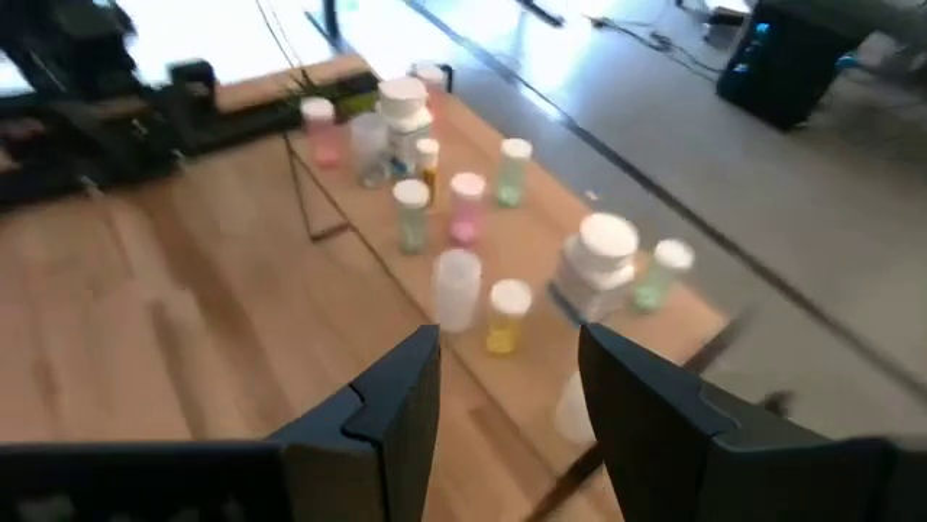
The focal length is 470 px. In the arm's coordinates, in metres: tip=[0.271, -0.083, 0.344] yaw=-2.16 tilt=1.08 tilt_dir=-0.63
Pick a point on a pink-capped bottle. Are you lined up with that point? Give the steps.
Pink-capped bottle: at (467, 203)
Where the gripper would land if lowered straight down: below the picture
Gap right in the picture: about -0.003 m
Gap up in the picture: about 0.219 m
Picture right, in the arm's axes = (cos(yaw), sin(yaw)) = (cos(-2.16), sin(-2.16)) = (-0.556, -0.831)
Picture up, in the arm's axes = (-sin(yaw), cos(yaw)) = (0.831, -0.556)
Move = gap right * picture right + gap up * picture up = -0.003 * (-0.556, -0.831) + 0.219 * (0.831, -0.556) = (0.184, -0.119) m
New position = tip + move = (0.271, -0.083) + (0.184, -0.119) = (0.455, -0.202) m
Length of the move = sqrt(0.184^2 + (-0.119)^2) = 0.219 m
Lined up (within 0.02 m)? 0.219 >= 0.02, so no
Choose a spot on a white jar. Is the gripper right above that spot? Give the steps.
White jar: at (603, 254)
Where the gripper would land if lowered straight down: below the picture
Gap right in the picture: about 0.083 m
Gap up in the picture: about 0.142 m
Picture right, in the arm's axes = (cos(yaw), sin(yaw)) = (cos(-2.16), sin(-2.16)) = (-0.556, -0.831)
Picture up, in the arm's axes = (-sin(yaw), cos(yaw)) = (0.831, -0.556)
Move = gap right * picture right + gap up * picture up = 0.083 * (-0.556, -0.831) + 0.142 * (0.831, -0.556) = (0.072, -0.148) m
New position = tip + move = (0.271, -0.083) + (0.072, -0.148) = (0.343, -0.231) m
Length of the move = sqrt(0.072^2 + (-0.148)^2) = 0.165 m
Lined up (within 0.02 m)? 0.165 >= 0.02, so no
